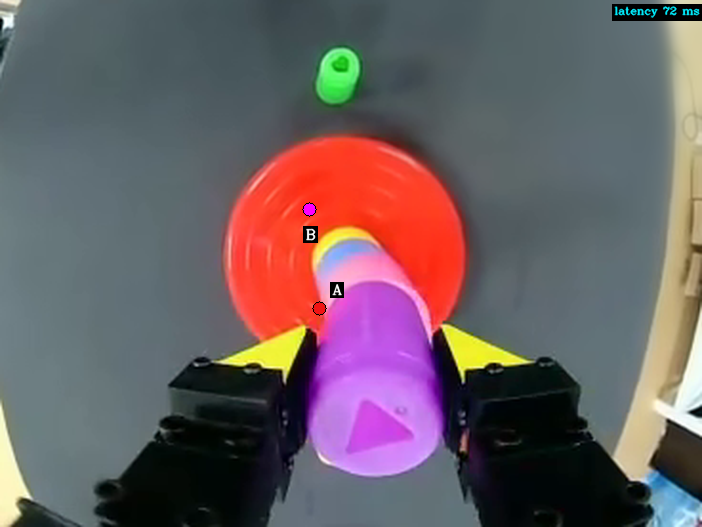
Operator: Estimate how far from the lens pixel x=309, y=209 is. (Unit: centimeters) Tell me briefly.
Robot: It's about 26.5 centimetres away.
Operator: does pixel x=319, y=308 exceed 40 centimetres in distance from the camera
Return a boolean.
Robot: False
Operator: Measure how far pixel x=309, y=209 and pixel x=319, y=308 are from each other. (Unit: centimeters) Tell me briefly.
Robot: Roughly 6.8 centimetres.
